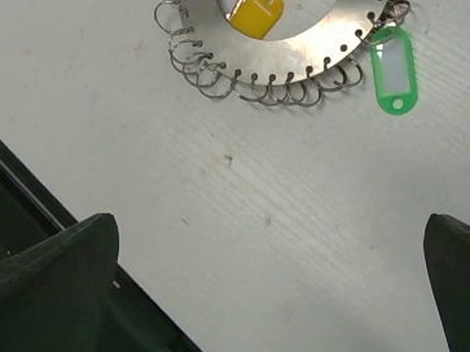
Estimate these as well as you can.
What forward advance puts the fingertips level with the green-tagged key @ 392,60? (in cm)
14.2
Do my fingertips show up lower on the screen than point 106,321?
no
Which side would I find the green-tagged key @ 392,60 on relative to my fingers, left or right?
right
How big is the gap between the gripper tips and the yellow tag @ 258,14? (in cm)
19.2
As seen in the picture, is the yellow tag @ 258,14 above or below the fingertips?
above
